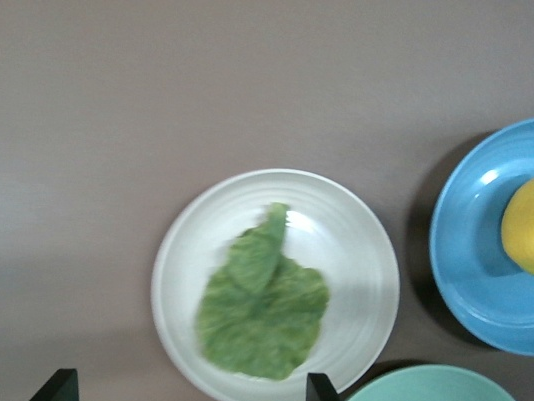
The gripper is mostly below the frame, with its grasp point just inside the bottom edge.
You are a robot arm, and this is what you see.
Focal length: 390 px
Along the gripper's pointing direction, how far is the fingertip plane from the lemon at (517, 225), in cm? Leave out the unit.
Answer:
15.1
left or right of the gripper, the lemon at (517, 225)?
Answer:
right
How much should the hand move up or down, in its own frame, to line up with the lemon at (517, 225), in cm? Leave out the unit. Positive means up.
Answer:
6.4
